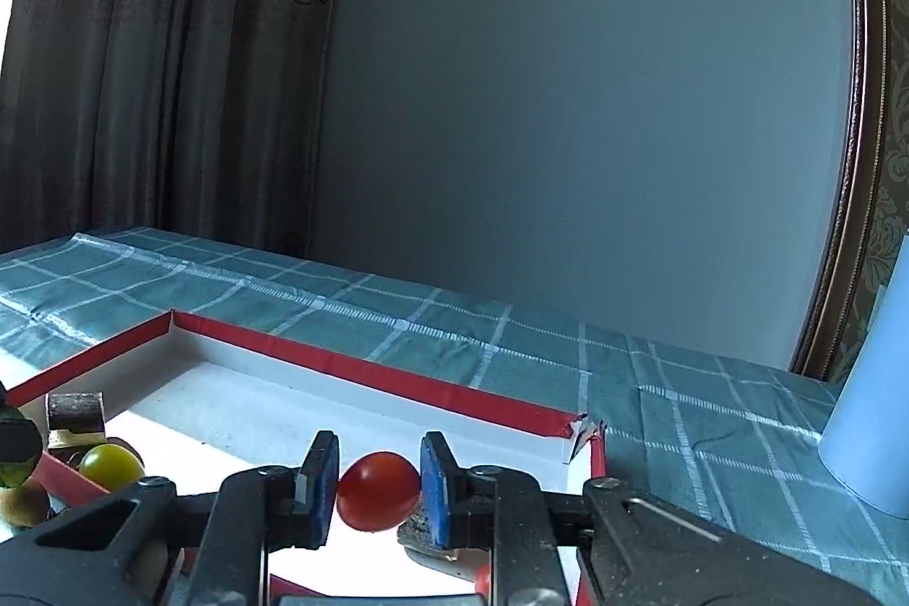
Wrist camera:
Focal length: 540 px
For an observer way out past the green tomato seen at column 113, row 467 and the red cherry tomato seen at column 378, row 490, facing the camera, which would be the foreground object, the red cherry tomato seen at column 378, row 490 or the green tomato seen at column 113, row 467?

the green tomato

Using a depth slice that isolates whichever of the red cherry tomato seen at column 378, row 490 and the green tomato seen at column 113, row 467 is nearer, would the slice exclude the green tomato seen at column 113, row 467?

yes

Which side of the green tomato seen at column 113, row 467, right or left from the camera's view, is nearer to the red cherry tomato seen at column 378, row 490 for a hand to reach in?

right

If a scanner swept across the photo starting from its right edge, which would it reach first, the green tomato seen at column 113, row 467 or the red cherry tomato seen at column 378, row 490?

the red cherry tomato

